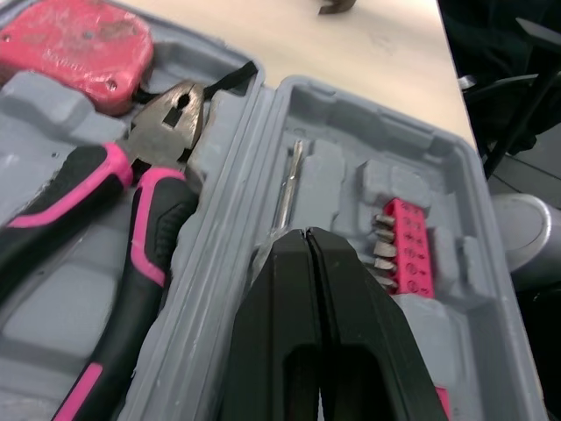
camera to point <95, 250> distance pls
Give it in mm. -> 115 mm.
closer to camera: point <351, 283> or point <439, 39>? -> Point <351, 283>.
Point <300, 19> — depth in mm? -> 261 mm.
How far into the scene is point <74, 18>, counting from the camera in mm? -> 155 mm.
How far off is point <91, 300> from whoever took this picture in mm? -> 106 mm.
Give me the direct distance from point <95, 250> to point <91, 300>. Give it in mm. -> 18 mm.
how far away is point <516, 221> from the camera in this shot
Give it in mm. -> 295 mm.
